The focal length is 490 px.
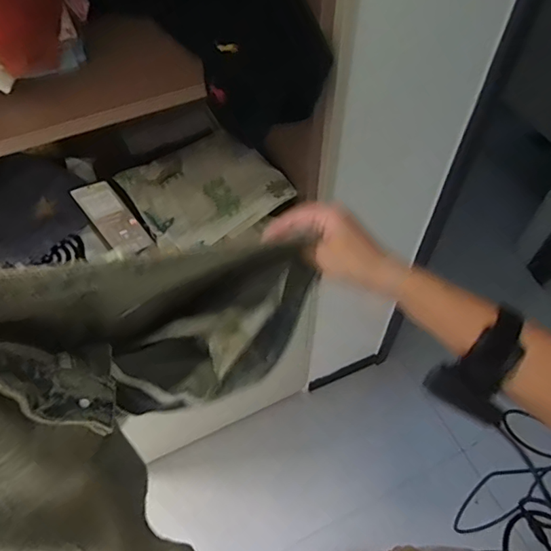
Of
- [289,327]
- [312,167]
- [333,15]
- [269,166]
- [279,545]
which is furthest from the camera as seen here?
[279,545]

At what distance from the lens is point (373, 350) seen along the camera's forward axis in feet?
5.399

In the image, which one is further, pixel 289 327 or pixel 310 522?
pixel 310 522

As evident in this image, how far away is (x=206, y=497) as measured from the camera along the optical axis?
1.515 m

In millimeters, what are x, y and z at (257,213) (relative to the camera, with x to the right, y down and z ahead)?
(-31, -107, 848)

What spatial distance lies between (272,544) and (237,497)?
0.181 m

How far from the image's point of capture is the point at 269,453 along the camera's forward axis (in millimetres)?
1640

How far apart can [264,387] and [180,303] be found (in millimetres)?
1141

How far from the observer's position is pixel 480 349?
1.432 ft

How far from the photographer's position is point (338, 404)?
5.558 feet

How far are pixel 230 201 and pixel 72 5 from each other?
371 millimetres

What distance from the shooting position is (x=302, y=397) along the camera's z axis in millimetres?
1684

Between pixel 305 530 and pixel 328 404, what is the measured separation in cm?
40.7

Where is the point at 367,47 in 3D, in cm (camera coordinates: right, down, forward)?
(20.2, -50.1, 107.5)

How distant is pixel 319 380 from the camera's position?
63.62 inches

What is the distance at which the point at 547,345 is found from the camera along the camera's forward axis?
1.366ft

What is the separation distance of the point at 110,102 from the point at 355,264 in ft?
1.282

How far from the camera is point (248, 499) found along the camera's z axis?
61.92 inches

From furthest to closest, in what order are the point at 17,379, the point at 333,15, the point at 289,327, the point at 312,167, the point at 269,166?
the point at 269,166 → the point at 312,167 → the point at 333,15 → the point at 289,327 → the point at 17,379

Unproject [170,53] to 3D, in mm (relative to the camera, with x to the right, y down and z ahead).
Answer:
(-127, -268, 593)

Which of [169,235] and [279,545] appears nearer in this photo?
[169,235]

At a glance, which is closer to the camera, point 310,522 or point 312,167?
point 312,167

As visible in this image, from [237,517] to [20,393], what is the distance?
141.6 centimetres
